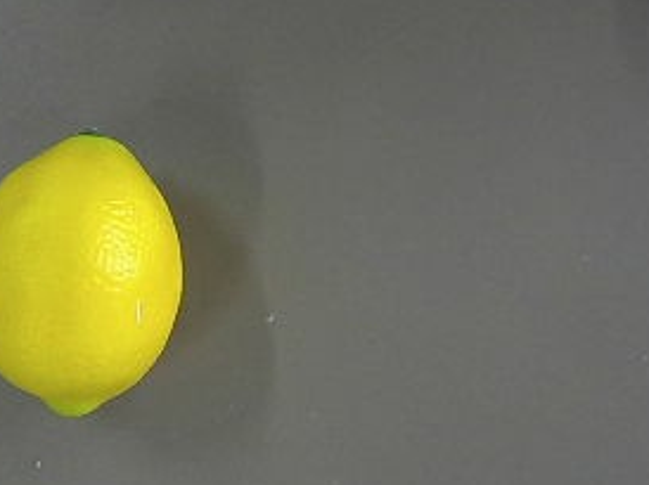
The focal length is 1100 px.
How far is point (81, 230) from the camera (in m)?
0.34
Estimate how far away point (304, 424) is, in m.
0.39
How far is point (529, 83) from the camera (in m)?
0.40
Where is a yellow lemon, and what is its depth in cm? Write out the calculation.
Pixel: (76, 273)
Edges: (7, 176), (141, 377)
Size in pixels = √((141 − 7)² + (377 − 176)²) = 242 px
Physical size ≈ 7.7 cm
Distance = focal length × physical size ÷ size in pixels = 1100 × 7.7 ÷ 242 = 35.0 cm
